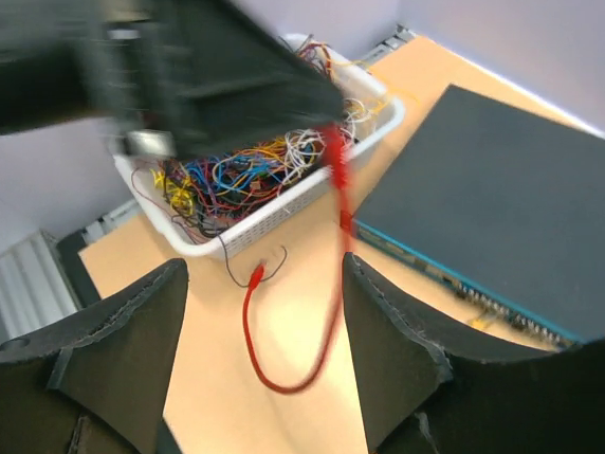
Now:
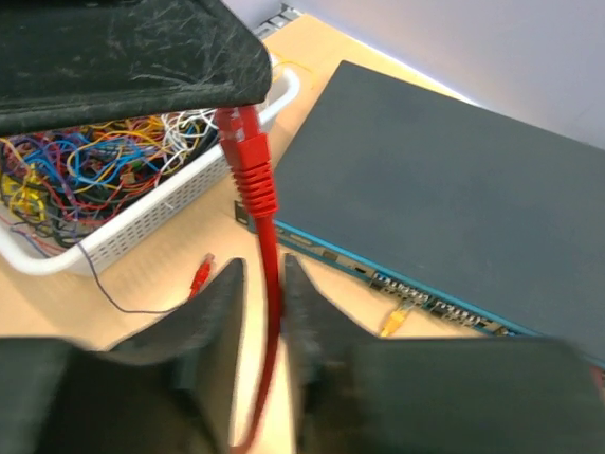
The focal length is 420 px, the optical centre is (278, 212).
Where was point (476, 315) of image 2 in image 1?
[555, 334]
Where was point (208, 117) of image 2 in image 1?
[323, 140]
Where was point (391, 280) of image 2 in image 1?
[474, 292]
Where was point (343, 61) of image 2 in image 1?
[450, 85]
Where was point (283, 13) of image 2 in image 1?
[399, 34]
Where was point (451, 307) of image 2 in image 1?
[530, 323]
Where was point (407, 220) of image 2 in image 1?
[497, 239]
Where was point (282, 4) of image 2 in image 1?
[398, 25]
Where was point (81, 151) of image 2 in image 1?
[223, 163]
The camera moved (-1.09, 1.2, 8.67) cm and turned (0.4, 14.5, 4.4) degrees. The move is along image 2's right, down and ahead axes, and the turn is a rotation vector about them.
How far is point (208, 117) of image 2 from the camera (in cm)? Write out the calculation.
Match in image 1: (323, 140)
Lens distortion: small
Corrected for the turn = (323, 140) rotated by (-0.4, -14.5, -4.4) degrees = (211, 143)
Parallax in y = 143 − 117 = 26 px
Pixels from centre = 143 − 212 = -69 px
Depth = (focal length × move down − pixels from centre × move ahead) / parallax = (420 × 1.2 − (-69) × 8.67) / 26 = (504 − (-598.23)) / 26 = 1102.23 / 26 = 42.4 cm
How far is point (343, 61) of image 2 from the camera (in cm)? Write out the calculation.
Match in image 1: (450, 85)
Lens distortion: small
Corrected for the turn = (450, 85) rotated by (-0.4, -14.5, -4.4) degrees = (326, 88)
Parallax in y = 88 − 61 = 27 px
Pixels from centre = 88 − 212 = -124 px
Depth = (focal length × move down − pixels from centre × move ahead) / parallax = (420 × 1.2 − (-124) × 8.67) / 27 = (504 − (-1075.08)) / 27 = 1579.08 / 27 = 58.5 cm
